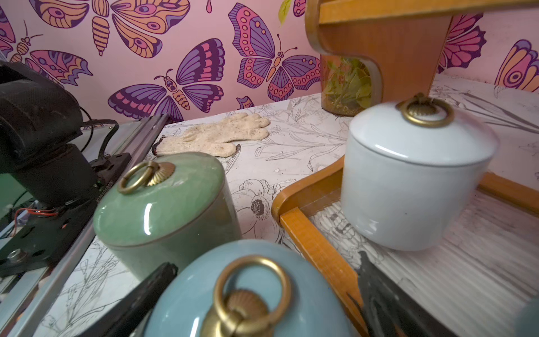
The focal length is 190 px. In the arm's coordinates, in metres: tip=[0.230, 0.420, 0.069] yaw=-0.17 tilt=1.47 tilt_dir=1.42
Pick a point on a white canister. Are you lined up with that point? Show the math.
White canister: at (422, 150)
Going straight down, the gripper lands at: (276, 326)
Error right in the picture ≈ 0.085 m
Error up in the picture ≈ 0.034 m
Picture right, in the arm's axes = (cos(yaw), sin(yaw)) = (cos(-0.17), sin(-0.17)) = (0.986, -0.169)
Picture up, in the arm's axes = (-sin(yaw), cos(yaw)) = (0.169, 0.986)
Move = error right × picture right + error up × picture up = 0.085 × (0.986, -0.169) + 0.034 × (0.169, 0.986) = (0.090, 0.019) m
Goal = tip + move = (0.230, 0.420) + (0.090, 0.019) = (0.320, 0.439) m
Length of the move = √(0.090² + 0.019²) = 0.092 m
Lined up (within 0.02 m)? 0.092 ≥ 0.02, so no
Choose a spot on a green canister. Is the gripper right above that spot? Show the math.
Green canister: at (165, 218)
Going straight down, the gripper lands at: (276, 326)
Error right in the picture ≈ -0.051 m
Error up in the picture ≈ 0.017 m
Picture right, in the arm's axes = (cos(yaw), sin(yaw)) = (cos(-0.17), sin(-0.17)) = (0.986, -0.169)
Picture up, in the arm's axes = (-sin(yaw), cos(yaw)) = (0.169, 0.986)
Move = error right × picture right + error up × picture up = -0.051 × (0.986, -0.169) + 0.017 × (0.169, 0.986) = (-0.047, 0.025) m
Goal = tip + move = (0.230, 0.420) + (-0.047, 0.025) = (0.183, 0.445) m
Length of the move = √((-0.047)² + 0.025²) = 0.053 m
Lined up (within 0.02 m)? 0.053 ≥ 0.02, so no
